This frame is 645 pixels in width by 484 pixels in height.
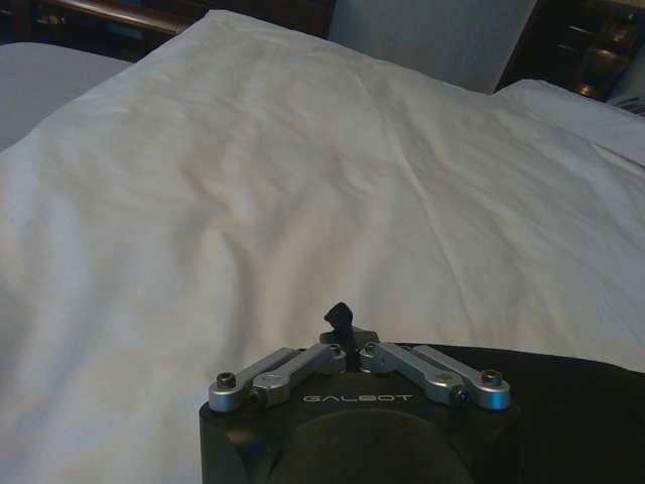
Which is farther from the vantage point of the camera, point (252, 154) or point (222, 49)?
point (222, 49)

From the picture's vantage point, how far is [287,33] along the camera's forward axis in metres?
1.133

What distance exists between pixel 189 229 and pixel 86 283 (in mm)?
78

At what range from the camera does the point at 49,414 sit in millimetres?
172

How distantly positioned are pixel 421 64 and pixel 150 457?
3.528 meters

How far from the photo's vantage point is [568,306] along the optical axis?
1.165 ft

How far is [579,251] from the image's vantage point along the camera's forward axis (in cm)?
44.4

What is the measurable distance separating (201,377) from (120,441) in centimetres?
4.0

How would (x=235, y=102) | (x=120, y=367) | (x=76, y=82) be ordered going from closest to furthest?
(x=120, y=367) → (x=235, y=102) → (x=76, y=82)

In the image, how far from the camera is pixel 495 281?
1.122ft

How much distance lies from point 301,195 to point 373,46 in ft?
10.347

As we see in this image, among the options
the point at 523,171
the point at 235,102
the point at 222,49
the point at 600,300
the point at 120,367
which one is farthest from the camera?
the point at 222,49

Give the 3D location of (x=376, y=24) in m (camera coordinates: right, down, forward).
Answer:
(0.399, -1.697, 3.015)

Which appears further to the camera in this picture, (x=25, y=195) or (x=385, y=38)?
(x=385, y=38)

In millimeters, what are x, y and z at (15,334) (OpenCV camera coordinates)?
(-152, 43, 194)

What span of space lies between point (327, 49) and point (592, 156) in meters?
0.708

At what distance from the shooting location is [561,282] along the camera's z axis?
382 mm

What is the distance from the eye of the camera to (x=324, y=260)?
30.0 cm

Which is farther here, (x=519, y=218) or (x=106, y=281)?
(x=519, y=218)

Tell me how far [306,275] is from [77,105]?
39.1cm

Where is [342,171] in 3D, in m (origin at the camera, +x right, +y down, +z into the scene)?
(0.020, -0.084, 0.443)

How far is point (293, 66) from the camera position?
81.2cm

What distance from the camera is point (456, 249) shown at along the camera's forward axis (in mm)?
361
